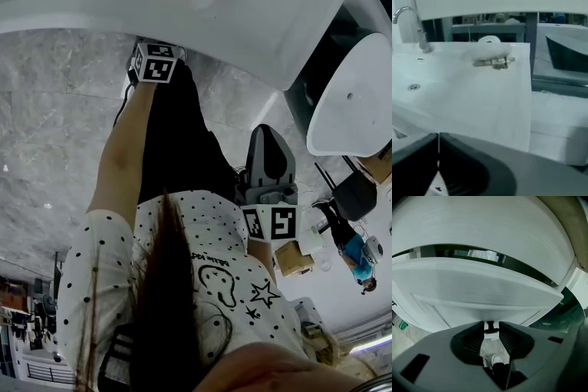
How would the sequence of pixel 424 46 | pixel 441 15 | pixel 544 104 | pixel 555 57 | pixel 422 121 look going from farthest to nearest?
pixel 555 57
pixel 544 104
pixel 441 15
pixel 424 46
pixel 422 121

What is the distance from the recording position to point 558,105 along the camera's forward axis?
84.9cm

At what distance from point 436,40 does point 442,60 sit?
0.602 m

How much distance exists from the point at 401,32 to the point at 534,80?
960 millimetres

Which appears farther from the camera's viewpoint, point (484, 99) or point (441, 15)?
point (441, 15)

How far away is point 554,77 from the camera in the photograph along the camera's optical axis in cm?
100.5

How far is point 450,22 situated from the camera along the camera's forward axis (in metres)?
1.149

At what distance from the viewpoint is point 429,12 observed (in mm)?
669

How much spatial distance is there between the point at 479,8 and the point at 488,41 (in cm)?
29.8

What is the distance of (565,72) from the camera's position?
1160mm

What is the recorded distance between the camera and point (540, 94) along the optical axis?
3.020ft

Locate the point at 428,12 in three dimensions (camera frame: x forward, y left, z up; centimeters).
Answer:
(67.0, 36.6, 54.5)

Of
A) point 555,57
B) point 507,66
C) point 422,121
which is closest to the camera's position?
point 422,121

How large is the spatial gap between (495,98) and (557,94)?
73.3 cm

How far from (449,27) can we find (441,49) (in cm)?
72.5

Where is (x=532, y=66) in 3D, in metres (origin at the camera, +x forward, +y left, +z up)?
(0.835, -0.263, 0.178)

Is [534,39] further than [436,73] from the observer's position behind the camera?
Yes

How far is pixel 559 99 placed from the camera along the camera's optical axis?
88.3cm

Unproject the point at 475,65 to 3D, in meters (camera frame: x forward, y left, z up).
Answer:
(0.494, 0.049, 0.117)

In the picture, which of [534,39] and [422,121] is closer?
[422,121]

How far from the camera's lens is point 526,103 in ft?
0.969

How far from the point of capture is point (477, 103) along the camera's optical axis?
0.321 meters

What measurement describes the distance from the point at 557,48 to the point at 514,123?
1187mm
